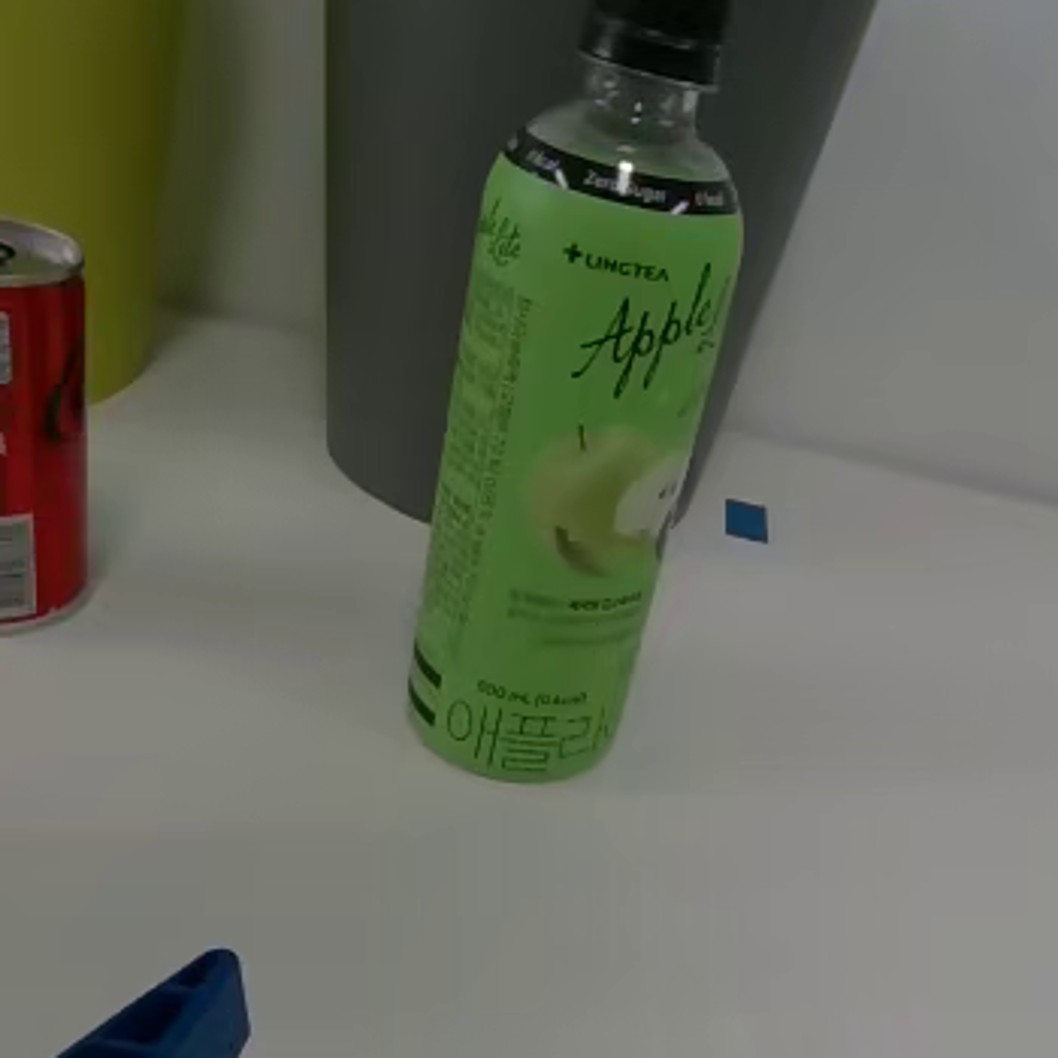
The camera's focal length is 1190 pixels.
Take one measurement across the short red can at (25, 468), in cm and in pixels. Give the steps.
Actual span ≈ 10.8 cm
Edge pixels: (25, 225), (25, 624)
Apparent span = 624 - 225 = 399 px
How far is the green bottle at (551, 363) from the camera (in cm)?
28.4
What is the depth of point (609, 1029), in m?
0.270
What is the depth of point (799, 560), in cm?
50.3
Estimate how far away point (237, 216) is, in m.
0.550
